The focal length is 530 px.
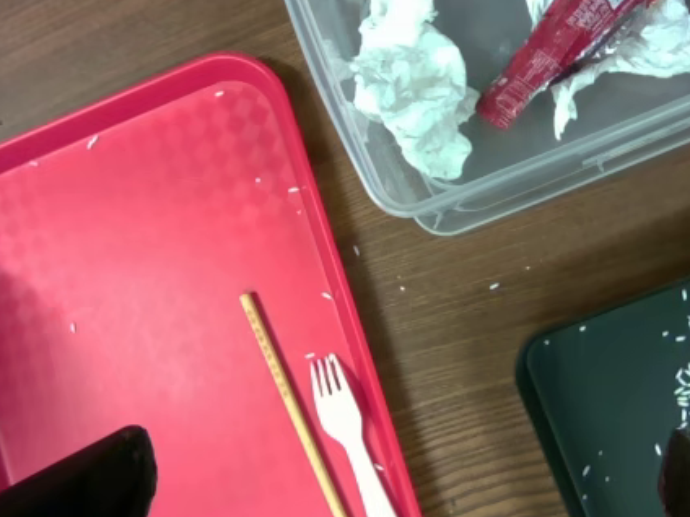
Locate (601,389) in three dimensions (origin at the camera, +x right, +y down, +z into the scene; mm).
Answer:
(152, 78, 297)

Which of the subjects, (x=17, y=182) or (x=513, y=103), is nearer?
(x=513, y=103)

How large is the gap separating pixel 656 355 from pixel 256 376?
0.818 feet

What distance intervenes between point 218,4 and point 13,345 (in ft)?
0.927

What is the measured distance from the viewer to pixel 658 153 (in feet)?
0.968

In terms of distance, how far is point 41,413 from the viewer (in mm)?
397

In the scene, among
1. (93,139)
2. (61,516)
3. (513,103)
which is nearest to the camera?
(61,516)

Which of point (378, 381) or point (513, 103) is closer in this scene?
point (513, 103)

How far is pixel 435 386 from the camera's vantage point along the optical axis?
12.80 inches

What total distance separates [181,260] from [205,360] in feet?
0.227

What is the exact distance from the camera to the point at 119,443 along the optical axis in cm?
8.9

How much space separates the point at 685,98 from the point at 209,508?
38.8 cm

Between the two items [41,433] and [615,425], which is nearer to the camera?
[615,425]

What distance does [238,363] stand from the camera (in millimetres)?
359

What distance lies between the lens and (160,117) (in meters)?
0.382

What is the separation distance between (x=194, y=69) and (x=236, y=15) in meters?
0.049

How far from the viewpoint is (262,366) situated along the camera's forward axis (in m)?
0.354

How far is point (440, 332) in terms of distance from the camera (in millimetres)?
326

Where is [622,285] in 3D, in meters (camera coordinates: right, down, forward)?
(0.166, 0.016, 0.299)

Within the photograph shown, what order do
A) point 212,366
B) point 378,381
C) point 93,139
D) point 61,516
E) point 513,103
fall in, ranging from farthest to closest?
point 93,139, point 212,366, point 378,381, point 513,103, point 61,516

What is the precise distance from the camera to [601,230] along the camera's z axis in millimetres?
303

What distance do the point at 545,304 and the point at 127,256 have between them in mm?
282

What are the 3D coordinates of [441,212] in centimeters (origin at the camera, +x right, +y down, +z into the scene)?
(6.1, -2.9, 32.3)
